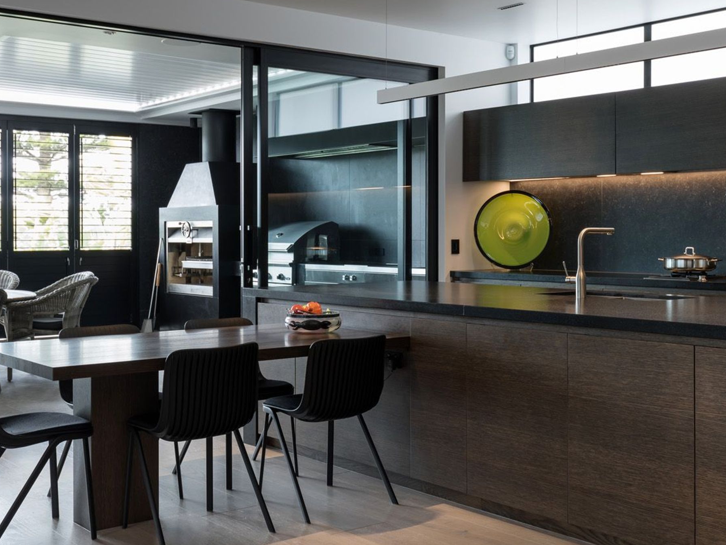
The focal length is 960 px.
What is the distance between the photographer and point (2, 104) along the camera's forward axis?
387 inches

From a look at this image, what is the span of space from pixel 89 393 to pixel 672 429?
2.09 metres

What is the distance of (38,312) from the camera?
23.4 feet

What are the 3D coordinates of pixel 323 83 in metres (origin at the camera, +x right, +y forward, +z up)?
(-0.26, 6.28, 1.23)

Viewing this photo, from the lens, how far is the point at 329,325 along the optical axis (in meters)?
4.22

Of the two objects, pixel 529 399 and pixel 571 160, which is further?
pixel 571 160

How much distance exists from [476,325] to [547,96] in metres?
3.55

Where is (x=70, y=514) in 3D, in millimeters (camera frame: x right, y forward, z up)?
(-1164, 3820, -966)

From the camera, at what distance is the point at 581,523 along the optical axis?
3415mm

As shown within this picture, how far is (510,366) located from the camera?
3.67 m

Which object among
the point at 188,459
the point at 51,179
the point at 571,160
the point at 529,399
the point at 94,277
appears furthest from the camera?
the point at 51,179

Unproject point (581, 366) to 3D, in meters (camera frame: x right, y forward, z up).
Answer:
(0.78, 3.40, -0.33)

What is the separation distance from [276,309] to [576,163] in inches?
93.8

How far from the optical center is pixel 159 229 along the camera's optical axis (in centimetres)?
901

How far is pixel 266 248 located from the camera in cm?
606

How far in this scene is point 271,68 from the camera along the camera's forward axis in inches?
238

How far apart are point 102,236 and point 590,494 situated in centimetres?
809

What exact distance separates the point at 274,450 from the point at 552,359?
1981 millimetres

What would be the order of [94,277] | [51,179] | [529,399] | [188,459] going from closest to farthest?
1. [529,399]
2. [188,459]
3. [94,277]
4. [51,179]

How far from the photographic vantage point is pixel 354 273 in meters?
6.49

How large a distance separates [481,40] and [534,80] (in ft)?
1.62

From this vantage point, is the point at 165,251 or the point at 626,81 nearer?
the point at 626,81

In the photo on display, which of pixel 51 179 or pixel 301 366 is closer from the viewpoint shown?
pixel 301 366
